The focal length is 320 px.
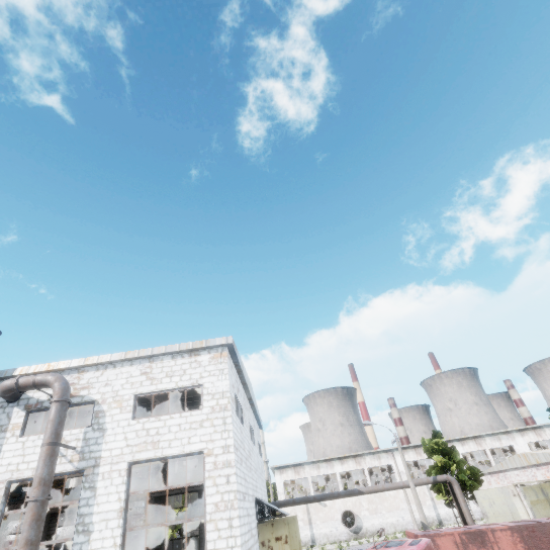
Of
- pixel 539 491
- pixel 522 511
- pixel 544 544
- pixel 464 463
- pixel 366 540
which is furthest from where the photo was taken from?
pixel 366 540

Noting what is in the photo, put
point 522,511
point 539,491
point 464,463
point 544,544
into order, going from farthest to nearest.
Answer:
point 464,463 → point 522,511 → point 539,491 → point 544,544

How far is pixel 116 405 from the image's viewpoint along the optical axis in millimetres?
12759

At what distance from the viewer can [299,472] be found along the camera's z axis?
45.6 metres

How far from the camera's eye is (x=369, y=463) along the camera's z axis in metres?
46.1

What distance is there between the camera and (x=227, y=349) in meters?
14.5

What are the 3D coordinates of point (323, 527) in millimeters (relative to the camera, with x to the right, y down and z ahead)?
(6296, 34242, 41742)

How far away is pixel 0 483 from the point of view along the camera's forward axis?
11168 mm

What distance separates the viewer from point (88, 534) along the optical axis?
402 inches

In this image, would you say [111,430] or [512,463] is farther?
[512,463]

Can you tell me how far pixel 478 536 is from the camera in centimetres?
1205

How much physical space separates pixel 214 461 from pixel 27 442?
24.8 feet

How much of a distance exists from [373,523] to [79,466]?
4513cm

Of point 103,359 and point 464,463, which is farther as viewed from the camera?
point 464,463

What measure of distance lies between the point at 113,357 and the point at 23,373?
3.89 meters

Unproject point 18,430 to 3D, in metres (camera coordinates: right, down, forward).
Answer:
(-10.36, 6.37, 12.29)

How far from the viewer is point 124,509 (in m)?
10.7

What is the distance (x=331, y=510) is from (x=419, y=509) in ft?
75.6

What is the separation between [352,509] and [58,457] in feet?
146

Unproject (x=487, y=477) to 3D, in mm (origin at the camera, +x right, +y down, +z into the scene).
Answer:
(17770, 17312, 26920)

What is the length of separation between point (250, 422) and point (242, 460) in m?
6.98

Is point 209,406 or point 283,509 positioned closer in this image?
point 209,406

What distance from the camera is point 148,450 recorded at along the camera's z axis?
38.5 feet
